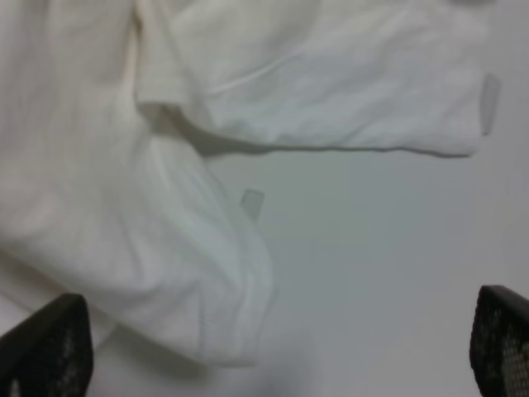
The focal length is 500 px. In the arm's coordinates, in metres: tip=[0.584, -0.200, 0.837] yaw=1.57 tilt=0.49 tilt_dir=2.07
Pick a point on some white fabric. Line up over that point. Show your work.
White fabric: pixel (336, 74)
Going straight down, the gripper lands at: (235, 291)
Error right in the image: about 0.069 m
Error up in the image: about 0.068 m
Image right, in the arm's axes = (cos(yaw), sin(yaw)) = (cos(1.57), sin(1.57)) = (0.001, 1.000)
Image up, in the arm's axes = (-sin(yaw), cos(yaw)) = (-1.000, 0.001)
Move = error right * image right + error up * image up = 0.069 * (0.001, 1.000) + 0.068 * (-1.000, 0.001) = (-0.068, 0.069) m
Goal = tip + move = (0.584, -0.200) + (-0.068, 0.069) = (0.516, -0.131) m
Length of the move = sqrt((-0.068)^2 + 0.069^2) = 0.097 m
Lined up already (within 0.02 m)? 0.097 >= 0.02, so no
